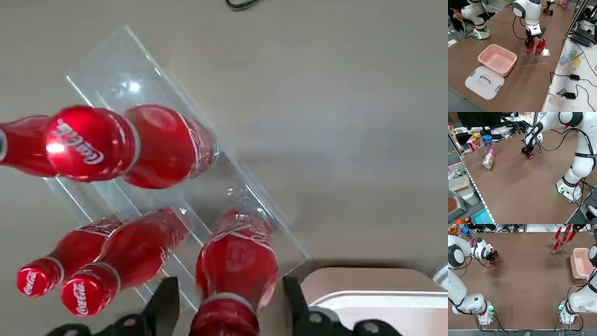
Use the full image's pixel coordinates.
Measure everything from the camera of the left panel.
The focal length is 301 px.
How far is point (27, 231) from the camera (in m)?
0.46
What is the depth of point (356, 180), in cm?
43.0
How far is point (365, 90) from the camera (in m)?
0.42
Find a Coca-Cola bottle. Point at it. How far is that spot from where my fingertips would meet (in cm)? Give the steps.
Where the fingertips would meet: at (233, 287), depth: about 15.6 cm
Coca-Cola bottle: at (230, 284), depth: about 14.1 cm
Ahead = object depth - fingertip depth = 14.1 - 15.6 = -1.5 cm
Right of the fingertips: about 0.0 cm
Down from the fingertips: about -0.6 cm
Straight-line distance = sqrt(ahead^2 + right^2 + down^2) = sqrt((-1.5)^2 + 0.0^2 + (-0.6)^2) = 1.6 cm
